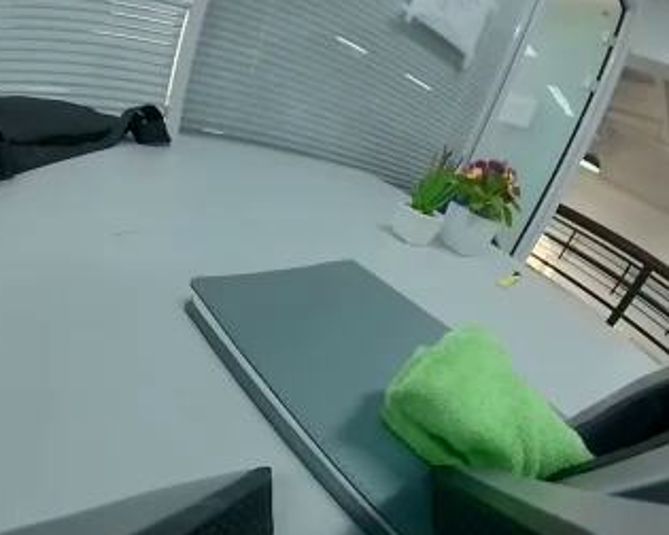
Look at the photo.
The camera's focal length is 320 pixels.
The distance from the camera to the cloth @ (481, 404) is 0.09 metres.
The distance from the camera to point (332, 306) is 0.19 metres.
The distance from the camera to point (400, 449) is 0.11 metres.
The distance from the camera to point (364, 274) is 0.26 metres.
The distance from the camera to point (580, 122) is 1.61 metres.
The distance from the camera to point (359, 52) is 0.83 metres.
